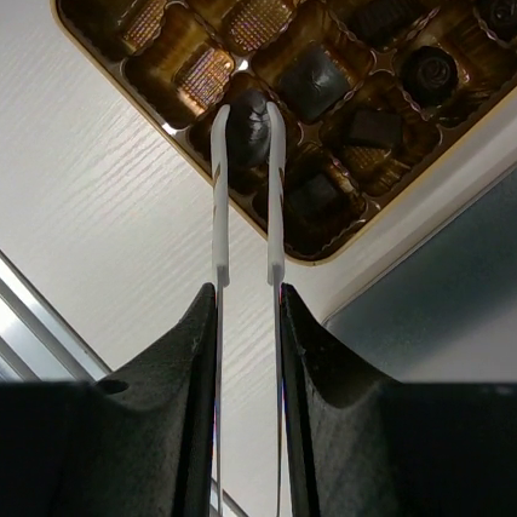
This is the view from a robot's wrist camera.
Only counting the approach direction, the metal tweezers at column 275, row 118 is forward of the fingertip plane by 0.08 m.
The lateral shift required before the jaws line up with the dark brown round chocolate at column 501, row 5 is 0.12 m to the right.
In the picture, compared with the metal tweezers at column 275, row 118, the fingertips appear lower.
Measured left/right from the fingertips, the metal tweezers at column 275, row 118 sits 0.01 m to the right.
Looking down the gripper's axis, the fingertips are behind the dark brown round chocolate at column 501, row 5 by 0.13 m.
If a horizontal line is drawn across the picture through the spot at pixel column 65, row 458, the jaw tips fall above it.
